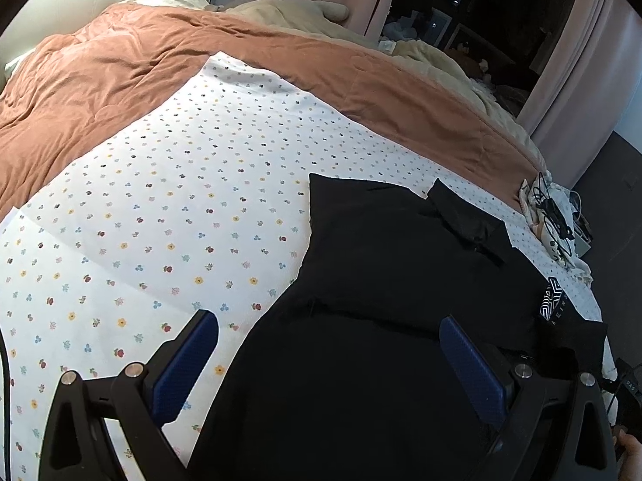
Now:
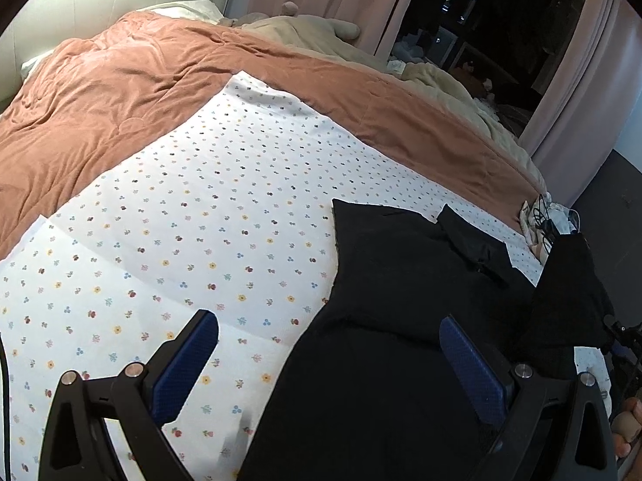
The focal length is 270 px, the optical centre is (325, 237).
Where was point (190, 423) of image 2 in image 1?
hidden
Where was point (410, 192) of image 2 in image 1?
[399, 167]
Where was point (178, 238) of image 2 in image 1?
[139, 220]
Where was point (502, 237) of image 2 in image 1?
[501, 216]
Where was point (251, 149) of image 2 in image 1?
[225, 127]
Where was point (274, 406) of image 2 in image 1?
[225, 403]
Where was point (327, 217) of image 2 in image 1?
[303, 193]
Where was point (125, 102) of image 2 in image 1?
[102, 91]
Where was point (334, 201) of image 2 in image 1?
[312, 176]
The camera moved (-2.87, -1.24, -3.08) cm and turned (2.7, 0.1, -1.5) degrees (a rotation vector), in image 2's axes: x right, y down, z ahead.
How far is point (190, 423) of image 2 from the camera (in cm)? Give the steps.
Match in image 1: hidden, so can't triangulate
Depth ≈ 13.5 cm
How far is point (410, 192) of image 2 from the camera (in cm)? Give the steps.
Match in image 1: (399, 167)
Lens distortion: small
Without the rotation = (399, 167) rotated by (-2.7, -0.1, 1.5) degrees = (399, 182)
Shift in x = 399 − 410 = -11 px
Pixels from centre = 399 − 325 = 74 px
Depth = (focal length × move right − pixels from centre × move ahead) / shift = (270 × (-2.87) − 74 × (-3.08)) / (-11) = (-774.9 − (-227.92)) / (-11) = -546.98 / (-11) = 49.7 cm
